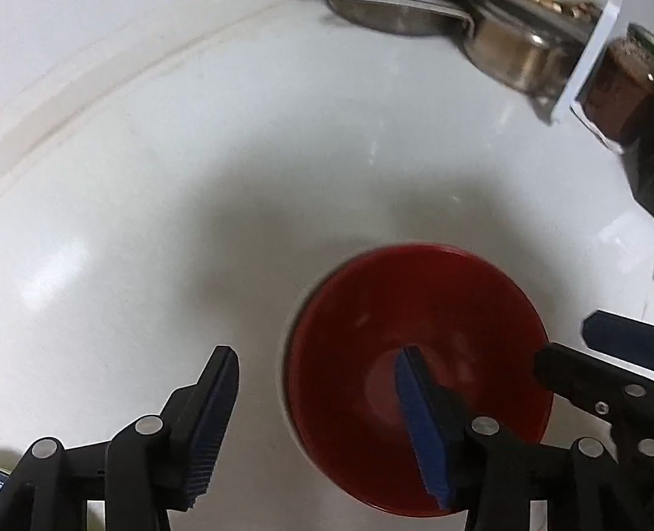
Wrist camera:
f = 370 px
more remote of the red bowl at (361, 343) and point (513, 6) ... point (513, 6)
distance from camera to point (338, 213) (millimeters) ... 278
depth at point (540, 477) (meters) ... 0.062
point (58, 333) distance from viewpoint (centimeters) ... 22.3
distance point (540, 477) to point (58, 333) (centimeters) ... 29.5
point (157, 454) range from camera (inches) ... 2.7
